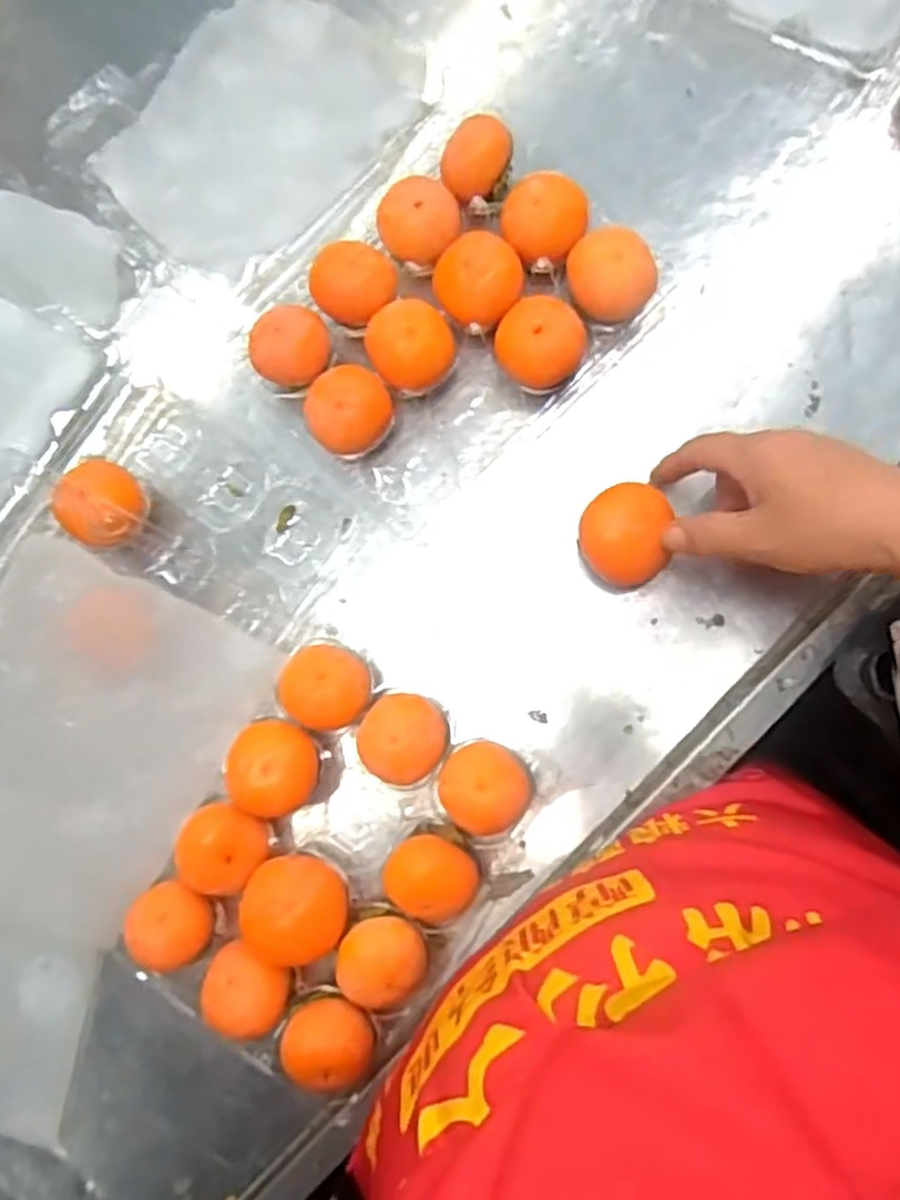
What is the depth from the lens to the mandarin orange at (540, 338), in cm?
45.3
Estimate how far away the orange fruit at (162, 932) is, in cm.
44.7
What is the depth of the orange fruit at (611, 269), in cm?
45.6
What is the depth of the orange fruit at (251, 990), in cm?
44.1
